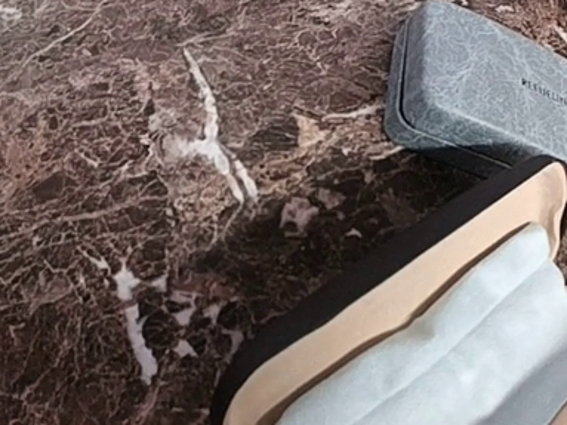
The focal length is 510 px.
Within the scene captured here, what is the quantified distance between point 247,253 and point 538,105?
0.135 meters

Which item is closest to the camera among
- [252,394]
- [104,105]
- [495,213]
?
[252,394]

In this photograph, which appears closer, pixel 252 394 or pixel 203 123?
pixel 252 394

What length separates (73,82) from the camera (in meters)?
0.184

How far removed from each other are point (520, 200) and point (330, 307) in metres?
0.085

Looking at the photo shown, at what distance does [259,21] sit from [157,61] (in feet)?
0.164

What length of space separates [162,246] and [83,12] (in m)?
0.110

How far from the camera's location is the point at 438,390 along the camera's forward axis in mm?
161

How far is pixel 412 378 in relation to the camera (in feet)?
0.525

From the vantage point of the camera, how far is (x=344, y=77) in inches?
8.49

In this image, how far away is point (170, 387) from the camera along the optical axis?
156 mm

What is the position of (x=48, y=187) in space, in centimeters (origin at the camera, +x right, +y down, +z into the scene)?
(-8.4, -1.0, 16.8)

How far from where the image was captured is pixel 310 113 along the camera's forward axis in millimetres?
204

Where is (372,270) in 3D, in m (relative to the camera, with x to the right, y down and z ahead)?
(0.024, 0.015, 0.133)

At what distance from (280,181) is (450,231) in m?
0.072

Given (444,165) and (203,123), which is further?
(444,165)

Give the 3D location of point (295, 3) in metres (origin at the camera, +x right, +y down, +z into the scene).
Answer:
(0.004, -0.097, 0.224)

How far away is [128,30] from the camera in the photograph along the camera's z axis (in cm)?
19.8

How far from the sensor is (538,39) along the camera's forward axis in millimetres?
266

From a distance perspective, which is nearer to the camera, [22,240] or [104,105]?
[22,240]

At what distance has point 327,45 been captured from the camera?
220 mm

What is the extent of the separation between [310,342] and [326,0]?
0.562 ft

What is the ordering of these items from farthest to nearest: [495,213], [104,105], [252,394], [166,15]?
[166,15], [104,105], [495,213], [252,394]
